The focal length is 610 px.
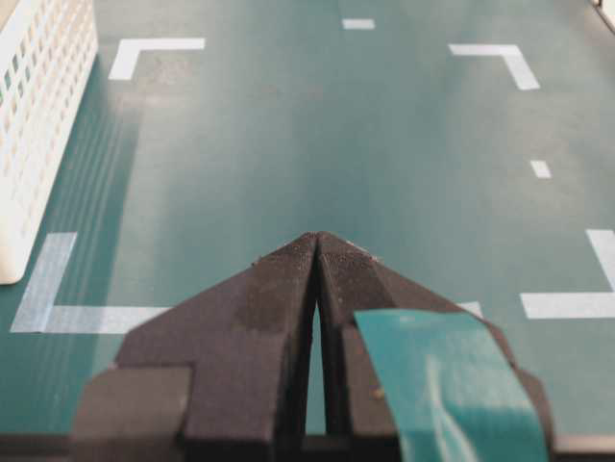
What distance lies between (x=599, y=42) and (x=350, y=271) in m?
0.548

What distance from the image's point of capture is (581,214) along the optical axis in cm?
39.8

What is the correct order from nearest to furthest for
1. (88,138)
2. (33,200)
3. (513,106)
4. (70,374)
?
1. (70,374)
2. (33,200)
3. (88,138)
4. (513,106)

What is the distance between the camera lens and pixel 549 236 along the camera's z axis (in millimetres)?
383

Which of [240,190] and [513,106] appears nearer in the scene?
[240,190]

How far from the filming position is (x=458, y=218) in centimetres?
39.0

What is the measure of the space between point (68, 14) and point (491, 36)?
14.34 inches

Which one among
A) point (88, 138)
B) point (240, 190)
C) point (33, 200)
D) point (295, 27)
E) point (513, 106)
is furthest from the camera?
point (295, 27)

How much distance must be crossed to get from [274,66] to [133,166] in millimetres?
161

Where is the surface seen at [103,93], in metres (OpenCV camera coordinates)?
(-0.149, -0.103, 0.470)

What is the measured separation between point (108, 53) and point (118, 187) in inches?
6.69

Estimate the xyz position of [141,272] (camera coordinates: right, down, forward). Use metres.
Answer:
(-0.089, 0.026, 0.350)

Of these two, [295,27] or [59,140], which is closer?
[59,140]

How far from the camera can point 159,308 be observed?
1.091 ft

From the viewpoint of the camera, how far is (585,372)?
0.315 metres

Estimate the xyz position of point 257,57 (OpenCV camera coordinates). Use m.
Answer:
(-0.034, -0.143, 0.516)

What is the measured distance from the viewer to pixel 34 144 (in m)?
0.357

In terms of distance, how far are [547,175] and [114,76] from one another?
33.7cm

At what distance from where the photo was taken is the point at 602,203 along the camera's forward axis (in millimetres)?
406

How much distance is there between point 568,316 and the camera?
340 mm

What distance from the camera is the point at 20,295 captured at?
1.100ft

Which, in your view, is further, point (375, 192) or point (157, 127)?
point (157, 127)

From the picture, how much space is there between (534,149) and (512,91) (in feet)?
0.242
